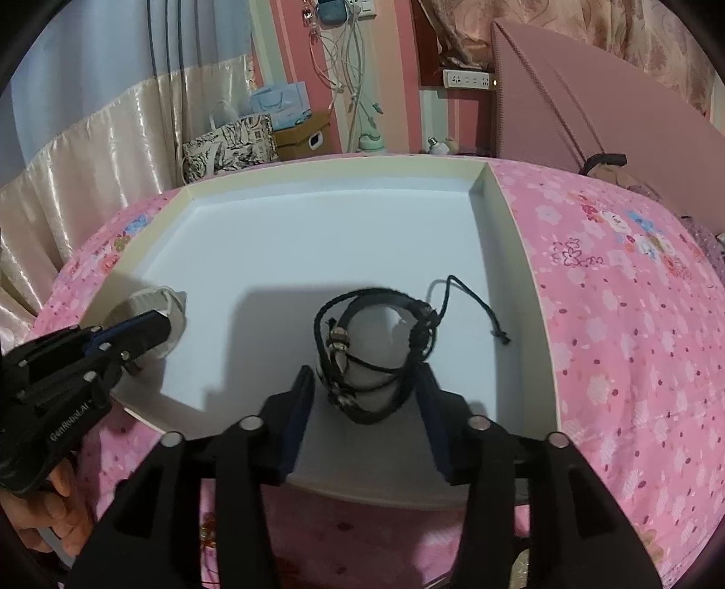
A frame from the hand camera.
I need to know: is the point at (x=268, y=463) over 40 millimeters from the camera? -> Yes
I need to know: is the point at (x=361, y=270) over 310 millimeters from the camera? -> No
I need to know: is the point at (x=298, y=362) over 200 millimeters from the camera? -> No
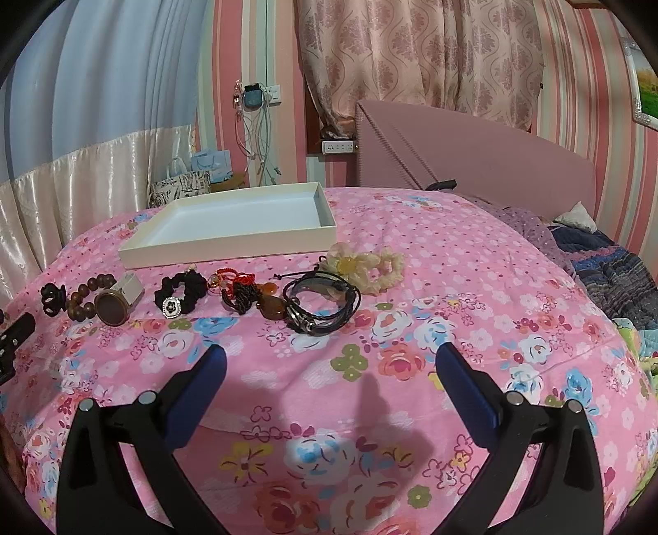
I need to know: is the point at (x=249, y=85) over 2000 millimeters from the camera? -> No
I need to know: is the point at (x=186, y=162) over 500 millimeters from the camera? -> Yes
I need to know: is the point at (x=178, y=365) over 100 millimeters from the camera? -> Yes
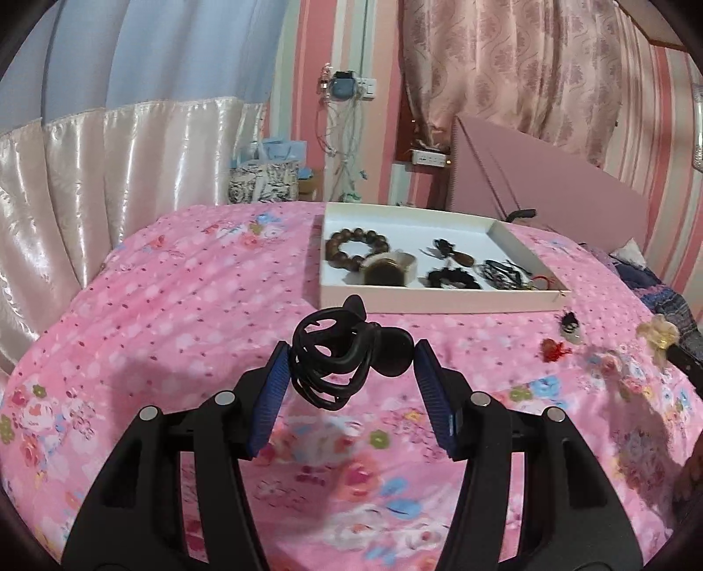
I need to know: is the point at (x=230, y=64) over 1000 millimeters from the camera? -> No
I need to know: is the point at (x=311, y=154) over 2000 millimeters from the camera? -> No
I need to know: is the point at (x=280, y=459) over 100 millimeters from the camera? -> Yes
